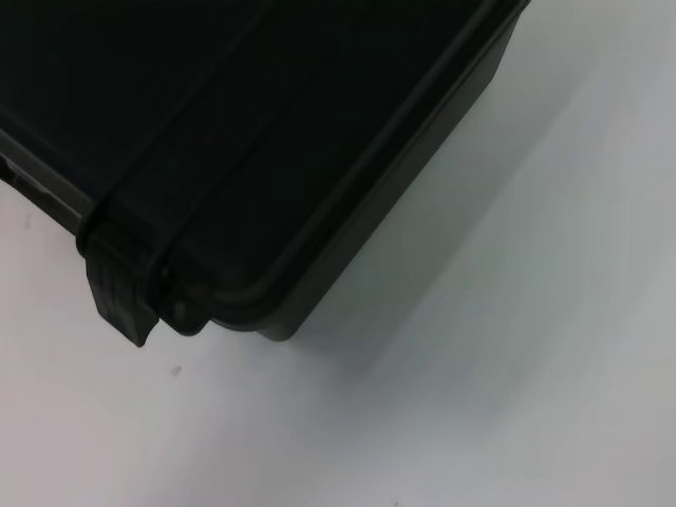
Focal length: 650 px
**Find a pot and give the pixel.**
no pot in this image

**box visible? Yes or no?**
yes

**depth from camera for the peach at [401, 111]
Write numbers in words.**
no peach in view

